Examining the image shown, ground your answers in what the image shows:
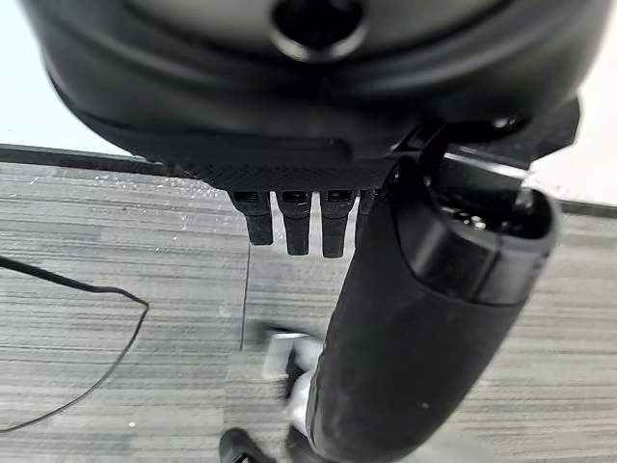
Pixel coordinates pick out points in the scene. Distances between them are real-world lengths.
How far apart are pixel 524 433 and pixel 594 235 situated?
1.743ft

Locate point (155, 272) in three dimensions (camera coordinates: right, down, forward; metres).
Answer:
(-0.336, 0.060, 0.589)

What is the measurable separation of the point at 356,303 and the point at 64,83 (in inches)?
3.19

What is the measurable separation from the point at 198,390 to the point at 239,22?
644mm

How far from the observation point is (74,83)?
0.054m

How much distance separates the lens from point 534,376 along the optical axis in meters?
0.666

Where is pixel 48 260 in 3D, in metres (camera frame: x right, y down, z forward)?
(-0.532, 0.035, 0.565)

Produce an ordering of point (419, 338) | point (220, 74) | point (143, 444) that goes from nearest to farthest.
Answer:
point (220, 74)
point (419, 338)
point (143, 444)

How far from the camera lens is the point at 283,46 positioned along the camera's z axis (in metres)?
0.046

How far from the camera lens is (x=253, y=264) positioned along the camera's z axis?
617 mm

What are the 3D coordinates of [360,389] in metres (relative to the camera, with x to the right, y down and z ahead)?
(0.012, 0.045, 0.090)

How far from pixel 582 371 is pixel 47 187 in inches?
49.42

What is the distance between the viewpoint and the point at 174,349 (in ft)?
1.861

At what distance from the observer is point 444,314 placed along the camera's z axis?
6.9 cm

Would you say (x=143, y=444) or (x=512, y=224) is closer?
(x=512, y=224)

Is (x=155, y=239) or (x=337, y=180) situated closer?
(x=337, y=180)

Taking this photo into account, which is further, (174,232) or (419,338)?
(174,232)

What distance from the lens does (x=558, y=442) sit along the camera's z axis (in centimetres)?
64.3

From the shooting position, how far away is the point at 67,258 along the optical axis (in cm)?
57.2

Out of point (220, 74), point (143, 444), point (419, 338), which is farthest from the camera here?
point (143, 444)

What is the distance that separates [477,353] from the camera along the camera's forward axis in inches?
2.91

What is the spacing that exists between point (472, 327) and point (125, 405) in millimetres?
679

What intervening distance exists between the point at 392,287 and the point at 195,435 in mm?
639
